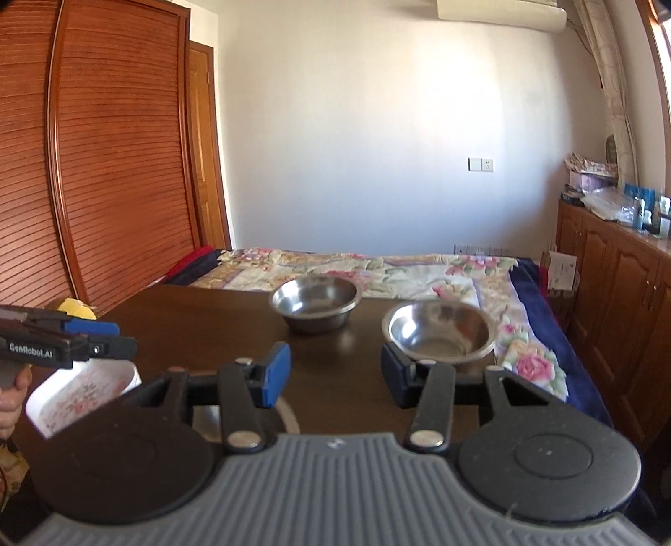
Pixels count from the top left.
Query: between the spot at column 228, row 80 and the deep bowl at column 315, row 300 which is further from camera
Use a full sentence.
Result: Between the spot at column 228, row 80 and the deep bowl at column 315, row 300, the one lying at greater depth is the spot at column 228, row 80.
Query: How far off is the spot at column 420, row 280 from whoever took this picture? Use a full sentence.
Result: The range from the camera to the spot at column 420, row 280 is 3.9 ft.
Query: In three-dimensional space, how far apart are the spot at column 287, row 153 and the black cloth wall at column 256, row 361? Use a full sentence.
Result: This photo doesn't show any black cloth wall.
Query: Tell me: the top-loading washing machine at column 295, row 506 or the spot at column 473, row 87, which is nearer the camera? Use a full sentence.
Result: I can't tell, because I don't see any top-loading washing machine.
Query: If I'm looking through this camera, how far away is the spot at column 570, row 294? Use a full sentence.
Result: The camera sees the spot at column 570, row 294 at a depth of 4.7 ft.
